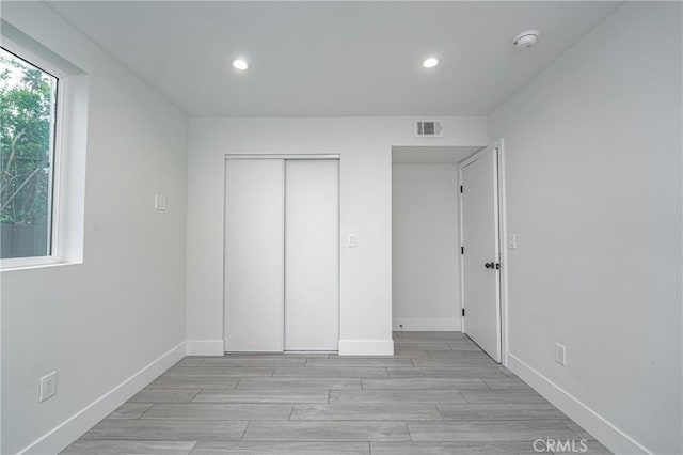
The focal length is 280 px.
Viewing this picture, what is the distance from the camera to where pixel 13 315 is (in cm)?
141

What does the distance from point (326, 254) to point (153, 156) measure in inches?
72.9

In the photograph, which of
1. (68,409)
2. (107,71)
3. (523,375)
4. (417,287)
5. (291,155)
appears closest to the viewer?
(68,409)

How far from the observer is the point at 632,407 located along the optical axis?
4.96 ft

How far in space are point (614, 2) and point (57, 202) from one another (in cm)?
342

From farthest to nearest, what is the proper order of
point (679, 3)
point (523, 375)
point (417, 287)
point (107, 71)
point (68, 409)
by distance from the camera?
point (417, 287) → point (523, 375) → point (107, 71) → point (68, 409) → point (679, 3)

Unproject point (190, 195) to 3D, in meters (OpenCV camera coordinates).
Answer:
(-1.60, -0.33, 3.02)

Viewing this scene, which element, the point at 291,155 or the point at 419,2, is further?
the point at 291,155

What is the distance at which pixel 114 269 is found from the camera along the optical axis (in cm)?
204

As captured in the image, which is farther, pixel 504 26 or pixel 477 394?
pixel 477 394

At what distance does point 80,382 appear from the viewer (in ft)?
5.78

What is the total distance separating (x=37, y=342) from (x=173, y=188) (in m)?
1.60

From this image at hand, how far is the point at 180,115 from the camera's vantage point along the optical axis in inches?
114

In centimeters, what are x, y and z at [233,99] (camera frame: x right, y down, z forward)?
(-101, -119, 264)

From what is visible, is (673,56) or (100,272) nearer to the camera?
(673,56)

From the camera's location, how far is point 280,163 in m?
3.09

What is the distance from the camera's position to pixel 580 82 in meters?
1.85

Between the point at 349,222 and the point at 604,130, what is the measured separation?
6.72ft

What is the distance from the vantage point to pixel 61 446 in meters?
1.62

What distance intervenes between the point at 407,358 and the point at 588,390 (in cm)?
144

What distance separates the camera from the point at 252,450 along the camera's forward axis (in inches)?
64.0

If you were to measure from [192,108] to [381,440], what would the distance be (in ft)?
10.5

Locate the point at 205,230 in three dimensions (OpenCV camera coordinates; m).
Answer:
(-1.44, 0.03, 3.01)
